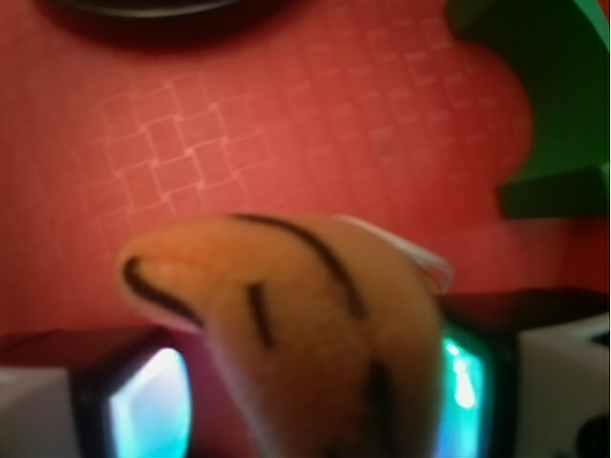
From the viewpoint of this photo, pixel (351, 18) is 0.073 m away.
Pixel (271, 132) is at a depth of 0.071 m.
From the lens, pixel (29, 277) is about 0.066 m away.
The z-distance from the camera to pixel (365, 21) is 0.073 m.
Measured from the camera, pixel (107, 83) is 0.067 m away.
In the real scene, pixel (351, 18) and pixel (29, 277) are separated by 0.096 m, point to point.
